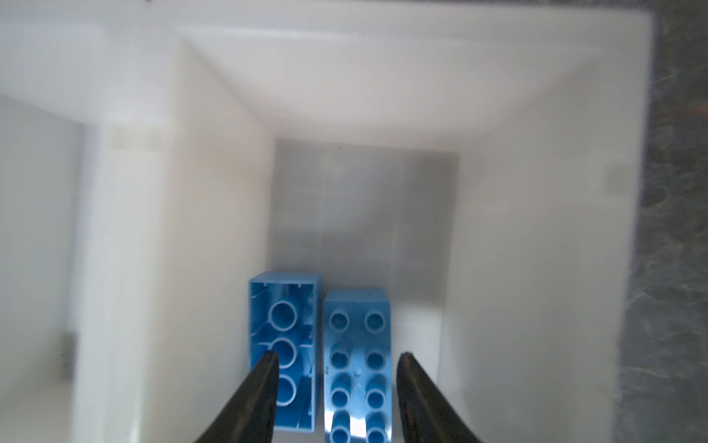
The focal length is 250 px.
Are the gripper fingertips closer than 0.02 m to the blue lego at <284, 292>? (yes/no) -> no
